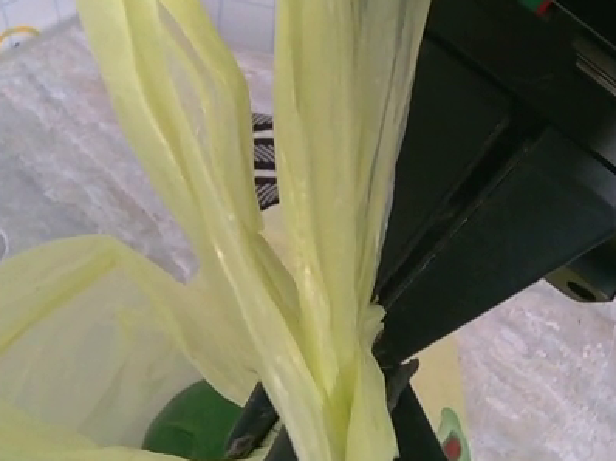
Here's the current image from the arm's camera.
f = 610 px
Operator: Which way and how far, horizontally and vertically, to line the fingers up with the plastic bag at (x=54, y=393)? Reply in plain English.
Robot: Move 163 mm to the left and 193 mm down.
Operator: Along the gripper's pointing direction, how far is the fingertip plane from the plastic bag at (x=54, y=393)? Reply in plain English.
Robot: Roughly 165 mm ahead of the tips.
